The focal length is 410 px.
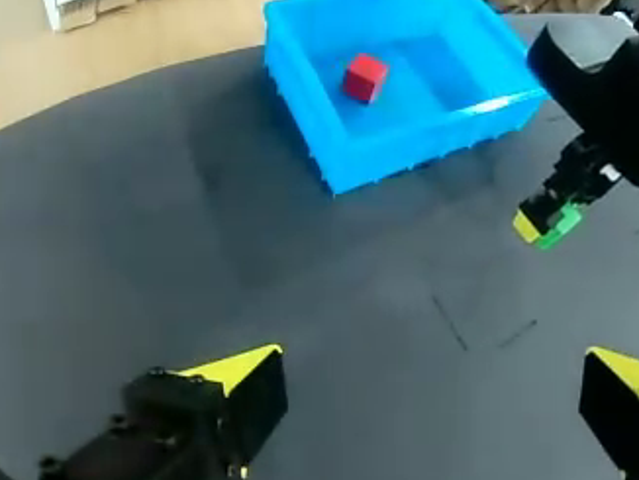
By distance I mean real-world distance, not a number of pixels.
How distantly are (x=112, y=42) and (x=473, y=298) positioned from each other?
154.1cm

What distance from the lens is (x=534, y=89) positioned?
0.328 m

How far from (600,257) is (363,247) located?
228 mm

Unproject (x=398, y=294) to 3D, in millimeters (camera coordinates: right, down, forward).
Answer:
(56, 40, 292)

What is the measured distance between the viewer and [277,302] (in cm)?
28.3

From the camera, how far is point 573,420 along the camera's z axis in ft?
0.846

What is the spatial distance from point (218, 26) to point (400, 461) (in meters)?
1.507

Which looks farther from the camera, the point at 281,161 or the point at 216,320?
the point at 281,161

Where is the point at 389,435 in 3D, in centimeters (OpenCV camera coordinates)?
(3.9, 13.1, 25.1)

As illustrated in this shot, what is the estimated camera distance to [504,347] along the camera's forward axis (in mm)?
281

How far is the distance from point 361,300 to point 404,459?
4.53 inches

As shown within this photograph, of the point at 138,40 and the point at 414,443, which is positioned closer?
the point at 414,443

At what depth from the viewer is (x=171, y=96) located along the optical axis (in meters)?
0.344

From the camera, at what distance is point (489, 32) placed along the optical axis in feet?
1.149

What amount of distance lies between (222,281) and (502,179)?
255 millimetres

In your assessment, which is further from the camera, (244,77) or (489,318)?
(244,77)

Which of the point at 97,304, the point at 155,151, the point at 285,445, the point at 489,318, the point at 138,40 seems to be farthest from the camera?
the point at 138,40

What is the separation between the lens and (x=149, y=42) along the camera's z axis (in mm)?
1292

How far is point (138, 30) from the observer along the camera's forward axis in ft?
4.298

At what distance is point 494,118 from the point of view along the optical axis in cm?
31.6

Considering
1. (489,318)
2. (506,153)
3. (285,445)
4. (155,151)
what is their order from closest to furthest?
1. (285,445)
2. (489,318)
3. (155,151)
4. (506,153)

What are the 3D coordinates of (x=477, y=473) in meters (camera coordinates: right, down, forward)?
(0.098, 0.167, 0.241)

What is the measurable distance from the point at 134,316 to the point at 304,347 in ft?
0.401
